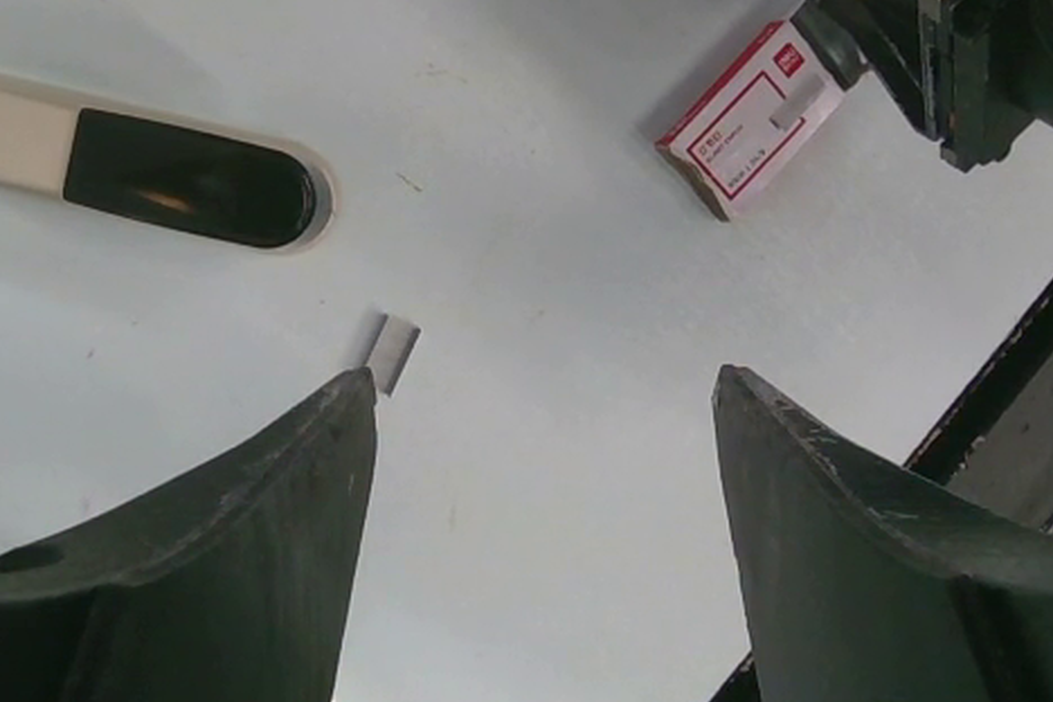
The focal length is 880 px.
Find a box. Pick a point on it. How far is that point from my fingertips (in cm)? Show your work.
Where the fingertips would meet: pixel (545, 397), depth ≈ 14.9 cm
Box: pixel (757, 118), depth ≈ 32.1 cm
Ahead = object depth − fingertip depth = 32.1 − 14.9 = 17.2 cm
Right of the fingertips ≈ 7.5 cm
Down from the fingertips ≈ -8.1 cm
Straight-line distance = √(ahead² + right² + down²) = √(17.2² + 7.5² + (-8.1)²) = 20.4 cm
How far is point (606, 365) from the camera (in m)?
0.327
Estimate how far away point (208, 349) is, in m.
0.285
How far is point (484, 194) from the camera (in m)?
0.305
